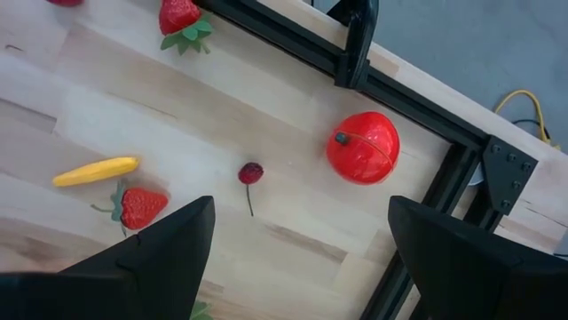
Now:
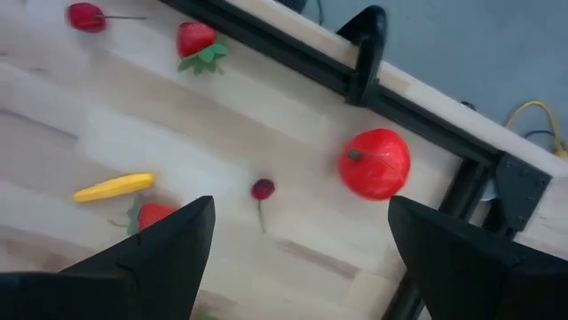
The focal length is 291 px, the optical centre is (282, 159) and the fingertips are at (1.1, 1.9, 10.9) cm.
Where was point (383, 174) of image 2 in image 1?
[372, 158]
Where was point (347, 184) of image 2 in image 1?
[335, 168]
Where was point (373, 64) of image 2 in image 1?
[363, 45]
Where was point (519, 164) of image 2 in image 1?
[506, 148]
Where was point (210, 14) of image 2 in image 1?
out of view
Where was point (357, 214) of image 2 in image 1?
[345, 198]
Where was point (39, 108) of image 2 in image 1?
[12, 87]
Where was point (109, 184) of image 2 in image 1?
[91, 168]
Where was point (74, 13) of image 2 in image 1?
out of view
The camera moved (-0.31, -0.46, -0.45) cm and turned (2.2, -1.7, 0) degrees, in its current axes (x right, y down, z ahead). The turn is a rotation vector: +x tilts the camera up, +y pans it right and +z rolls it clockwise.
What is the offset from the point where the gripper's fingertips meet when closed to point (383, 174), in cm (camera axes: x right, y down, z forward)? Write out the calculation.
Match in image 1: (372, 158)
Lens distortion: small
Corrected for the turn = (372, 158) rotated by (-2.2, 1.7, 0) degrees = (382, 169)
Parallax in y = 169 - 174 = -5 px, too small to triangulate
Estimated depth ≈ 22.1 cm
Right of the camera = (x - centre x) * depth / focal length = (383 - 282) * 22.1 / 291 = 7.7 cm
Down from the camera = (y - centre y) * depth / focal length = (174 - 159) * 22.1 / 291 = 1.1 cm
From the fingertips = (right, down, depth) - fingertips = (7.7, 1.1, 22.1) - (1.1, 1.9, 10.9) = (6.6, -0.8, 11.2) cm
Between the fingers? no
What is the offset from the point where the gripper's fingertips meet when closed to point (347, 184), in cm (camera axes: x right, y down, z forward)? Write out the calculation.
Match in image 1: (335, 168)
Lens distortion: small
Corrected for the turn = (335, 168) rotated by (-2.2, 1.7, 0) degrees = (344, 179)
Parallax in y = 179 - 184 = -5 px, too small to triangulate
Estimated depth ≈ 23.8 cm
Right of the camera = (x - centre x) * depth / focal length = (347 - 282) * 23.8 / 291 = 5.3 cm
Down from the camera = (y - centre y) * depth / focal length = (184 - 159) * 23.8 / 291 = 2.0 cm
From the fingertips = (right, down, depth) - fingertips = (5.3, 2.0, 23.8) - (1.1, 1.9, 10.9) = (4.2, 0.1, 12.9) cm
Between the fingers? no
